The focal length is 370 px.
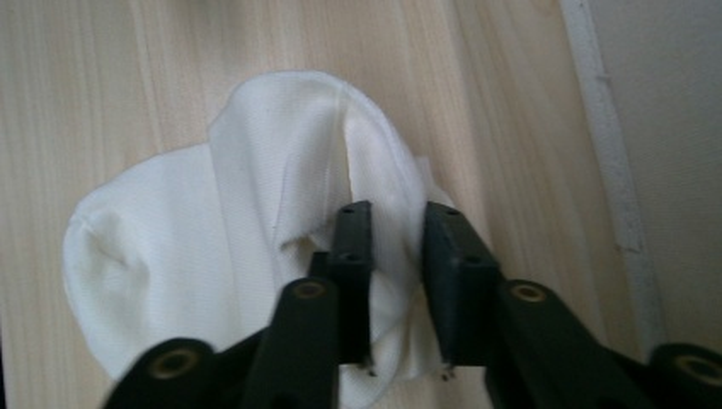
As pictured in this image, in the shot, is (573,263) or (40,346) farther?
(40,346)

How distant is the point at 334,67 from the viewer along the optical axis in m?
0.139

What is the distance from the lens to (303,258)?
3.92 inches

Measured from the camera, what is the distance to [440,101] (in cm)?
13.2

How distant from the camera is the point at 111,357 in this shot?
0.474 ft

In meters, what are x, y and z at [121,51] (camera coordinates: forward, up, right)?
(0.155, 0.064, -0.100)

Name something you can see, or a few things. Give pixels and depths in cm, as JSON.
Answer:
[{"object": "sock", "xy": [212, 239], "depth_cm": 14.2}]

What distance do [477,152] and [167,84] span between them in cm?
12.5

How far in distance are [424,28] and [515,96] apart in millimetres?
41

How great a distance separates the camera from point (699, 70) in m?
0.080

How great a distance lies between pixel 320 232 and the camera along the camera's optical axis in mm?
104

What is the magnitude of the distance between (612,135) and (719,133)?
0.038 m

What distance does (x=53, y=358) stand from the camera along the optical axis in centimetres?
14.9

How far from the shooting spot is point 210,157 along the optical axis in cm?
14.4

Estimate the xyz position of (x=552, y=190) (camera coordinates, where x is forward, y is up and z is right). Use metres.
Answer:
(0.123, 0.005, 0.064)

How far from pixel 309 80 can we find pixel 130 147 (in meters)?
0.092

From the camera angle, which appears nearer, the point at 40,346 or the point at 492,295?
the point at 492,295

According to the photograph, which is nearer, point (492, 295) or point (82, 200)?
point (492, 295)
